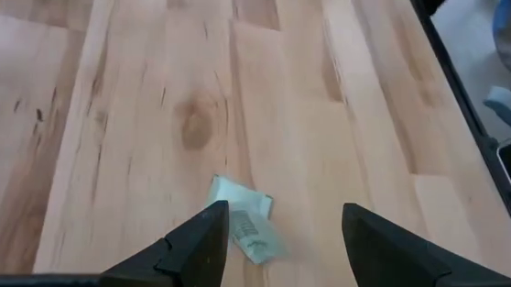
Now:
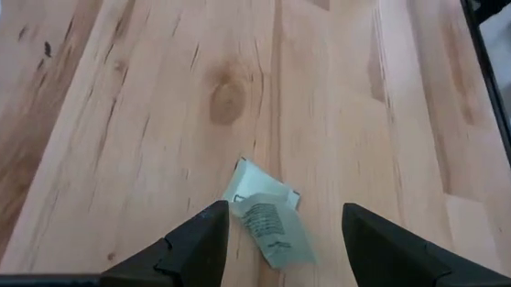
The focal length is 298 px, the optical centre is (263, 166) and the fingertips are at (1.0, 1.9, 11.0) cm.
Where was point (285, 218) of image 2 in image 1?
[260, 220]
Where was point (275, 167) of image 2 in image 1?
[246, 178]
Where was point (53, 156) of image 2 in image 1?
[56, 203]
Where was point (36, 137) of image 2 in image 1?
[39, 190]
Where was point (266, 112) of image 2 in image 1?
[233, 131]
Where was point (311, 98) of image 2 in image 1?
[272, 111]
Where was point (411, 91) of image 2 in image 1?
[368, 87]
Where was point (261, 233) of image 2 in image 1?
[239, 236]
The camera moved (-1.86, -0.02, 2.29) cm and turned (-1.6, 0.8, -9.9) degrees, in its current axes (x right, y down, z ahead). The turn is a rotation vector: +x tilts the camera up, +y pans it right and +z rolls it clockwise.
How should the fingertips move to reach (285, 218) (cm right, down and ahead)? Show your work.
In image 1: (260, 220)
Lens distortion: small
Without the rotation = (260, 220) rotated by (1.6, -0.8, 9.9) degrees = (247, 210)
Parallax in x = 247 - 285 = -38 px
Pixels from centre = 247 - 263 = -16 px
Depth = (focal length × move right - pixels from centre × move ahead) / parallax = (298 × (-1.86) - (-16) × 2.29) / (-38) = (-554.28 - (-36.64)) / (-38) = -517.64 / (-38) = 13.6 cm
Right of the camera = (x - centre x) × depth / focal length = (285 - 263) × 13.6 / 298 = 1.0 cm
Down from the camera = (y - centre y) × depth / focal length = (218 - 166) × 13.6 / 298 = 2.4 cm
Offset = (right, down, depth) - fingertips = (1.0, 2.4, 13.6) - (1.0, 1.9, 11.0) = (0.0, 0.5, 2.6) cm
Would closing now pinch that exact spot? no
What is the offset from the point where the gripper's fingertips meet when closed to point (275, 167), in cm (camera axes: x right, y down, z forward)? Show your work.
In image 1: (246, 178)
Lens distortion: small
Without the rotation = (246, 178) rotated by (1.6, -0.8, 9.9) degrees = (241, 166)
Parallax in x = 241 - 275 = -34 px
Pixels from centre = 241 - 263 = -22 px
Depth = (focal length × move right - pixels from centre × move ahead) / parallax = (298 × (-1.86) - (-22) × 2.29) / (-34) = (-554.28 - (-50.38)) / (-34) = -503.9 / (-34) = 14.8 cm
Right of the camera = (x - centre x) × depth / focal length = (275 - 263) × 14.8 / 298 = 0.6 cm
Down from the camera = (y - centre y) × depth / focal length = (167 - 166) × 14.8 / 298 = 0.0 cm
Offset = (right, down, depth) - fingertips = (0.6, 0.0, 14.8) - (1.0, 1.9, 11.0) = (-0.4, -1.9, 3.8) cm
Would closing now pinch that exact spot? no
